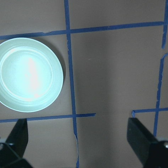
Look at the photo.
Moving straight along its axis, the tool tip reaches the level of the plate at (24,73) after 28.7 centimeters.
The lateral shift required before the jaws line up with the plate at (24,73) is 12.6 centimeters left.
